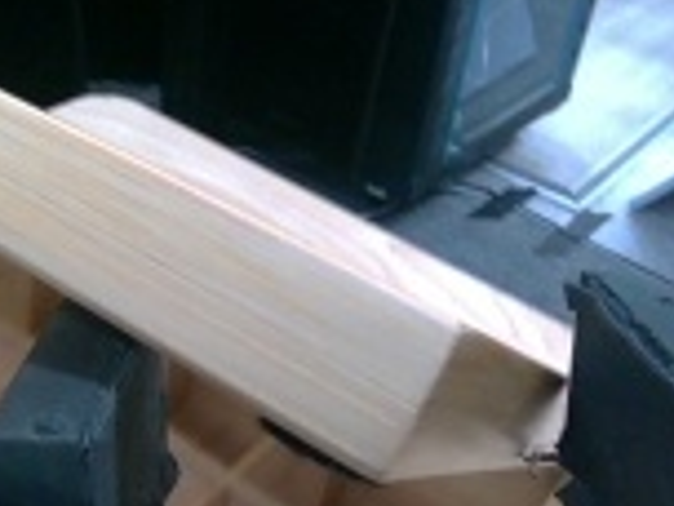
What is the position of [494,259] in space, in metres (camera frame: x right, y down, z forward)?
(0.254, 0.012, 1.591)

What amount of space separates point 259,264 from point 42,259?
0.069ft

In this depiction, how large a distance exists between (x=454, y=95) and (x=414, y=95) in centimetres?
8.5

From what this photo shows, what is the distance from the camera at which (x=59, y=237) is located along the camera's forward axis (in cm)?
8.5

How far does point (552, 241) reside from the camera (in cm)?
165.1

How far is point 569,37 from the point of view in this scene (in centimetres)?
192.7

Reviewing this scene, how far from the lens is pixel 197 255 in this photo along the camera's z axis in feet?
0.26

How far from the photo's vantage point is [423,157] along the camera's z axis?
1.57 meters

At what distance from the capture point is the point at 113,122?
52.4cm

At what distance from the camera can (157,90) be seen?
158.4 centimetres

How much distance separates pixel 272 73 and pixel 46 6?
0.38m

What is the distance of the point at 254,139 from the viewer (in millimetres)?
1647

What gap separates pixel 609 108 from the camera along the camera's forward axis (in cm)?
208.8

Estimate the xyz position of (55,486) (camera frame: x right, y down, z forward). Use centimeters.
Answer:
(-2.1, 1.7, 7.1)

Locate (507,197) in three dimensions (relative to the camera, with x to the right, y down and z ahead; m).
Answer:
(0.303, -0.098, 1.750)
